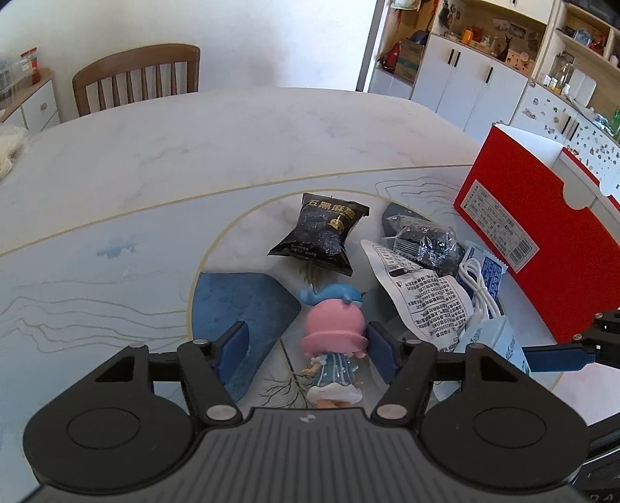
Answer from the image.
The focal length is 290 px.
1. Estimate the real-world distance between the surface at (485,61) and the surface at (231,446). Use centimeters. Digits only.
216.8
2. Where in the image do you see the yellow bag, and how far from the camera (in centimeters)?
no yellow bag in view
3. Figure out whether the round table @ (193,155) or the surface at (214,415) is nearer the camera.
surface at (214,415)
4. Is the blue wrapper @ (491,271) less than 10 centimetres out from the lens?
nope
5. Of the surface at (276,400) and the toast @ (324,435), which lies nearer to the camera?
no toast visible
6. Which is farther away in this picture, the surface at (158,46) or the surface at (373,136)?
surface at (158,46)
